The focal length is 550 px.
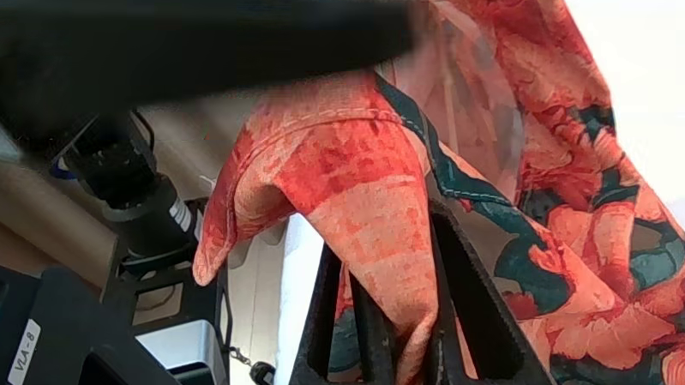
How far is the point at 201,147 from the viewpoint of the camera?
145.2 cm

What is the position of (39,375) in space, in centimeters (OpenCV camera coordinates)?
(-17.1, 10.3, 30.2)

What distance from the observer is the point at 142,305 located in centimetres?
65.3

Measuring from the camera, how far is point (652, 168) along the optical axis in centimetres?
44.9

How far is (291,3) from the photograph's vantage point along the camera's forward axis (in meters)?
0.091

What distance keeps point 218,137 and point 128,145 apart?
0.862 m

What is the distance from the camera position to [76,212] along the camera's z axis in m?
1.653

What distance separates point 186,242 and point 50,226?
1193mm

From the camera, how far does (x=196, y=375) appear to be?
21.32 inches

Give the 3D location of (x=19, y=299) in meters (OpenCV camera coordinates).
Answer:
(-0.188, 0.063, 0.315)

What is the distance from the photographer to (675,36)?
53.2cm

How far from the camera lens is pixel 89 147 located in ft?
1.887

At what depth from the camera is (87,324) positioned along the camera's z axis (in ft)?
1.192

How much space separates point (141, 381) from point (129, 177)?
28.9 cm

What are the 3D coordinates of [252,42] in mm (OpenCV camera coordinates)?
(-15, -25, 93)

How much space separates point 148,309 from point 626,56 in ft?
1.935

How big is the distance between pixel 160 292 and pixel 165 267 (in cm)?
4.0
